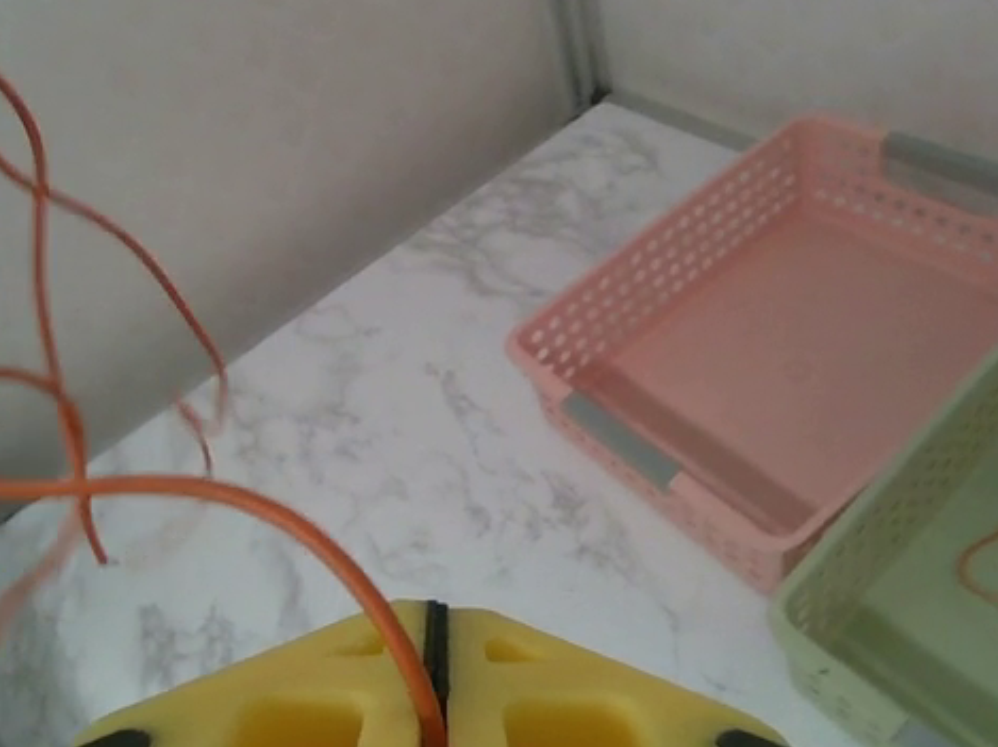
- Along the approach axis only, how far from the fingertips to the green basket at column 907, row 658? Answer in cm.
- 22.5 centimeters.
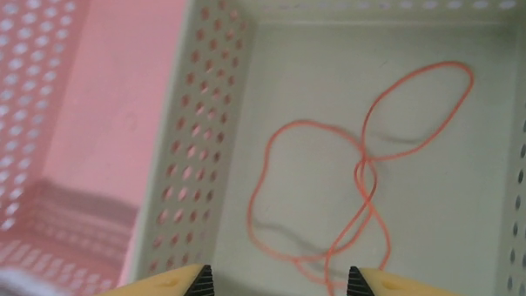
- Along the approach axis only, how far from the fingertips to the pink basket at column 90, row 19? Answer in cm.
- 31.2 centimeters.
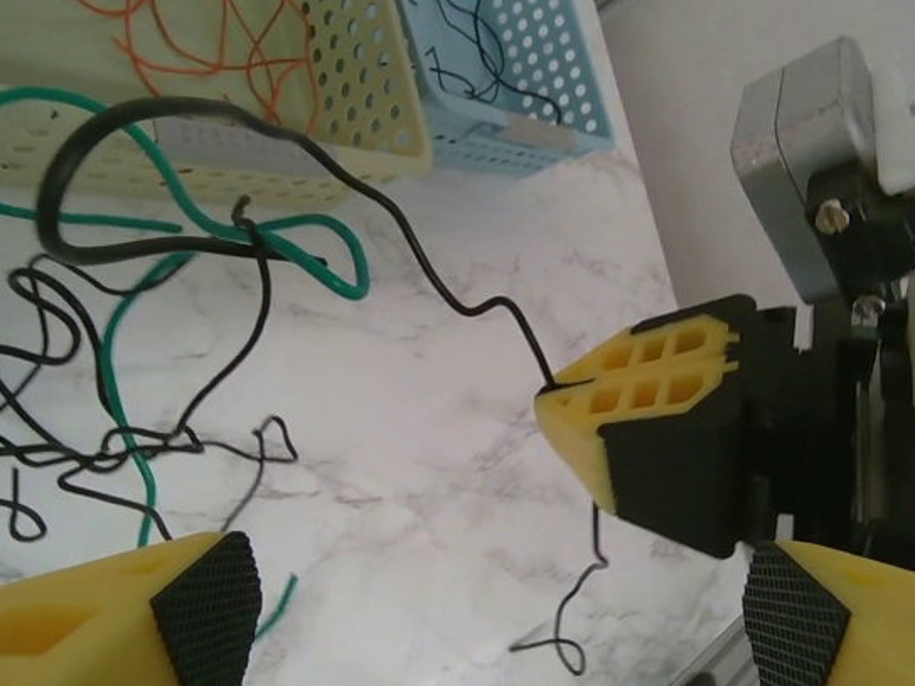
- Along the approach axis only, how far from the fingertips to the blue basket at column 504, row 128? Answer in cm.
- 34.7 centimeters.
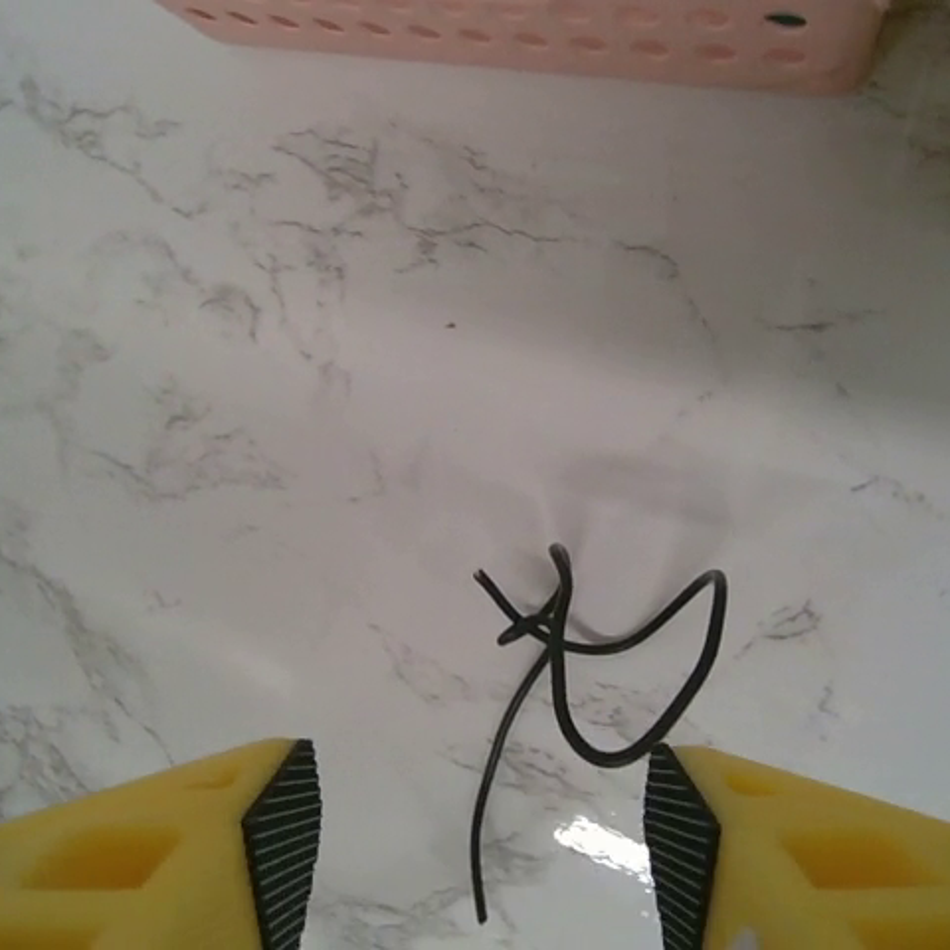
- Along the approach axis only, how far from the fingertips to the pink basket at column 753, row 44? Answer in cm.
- 11.4 centimeters.
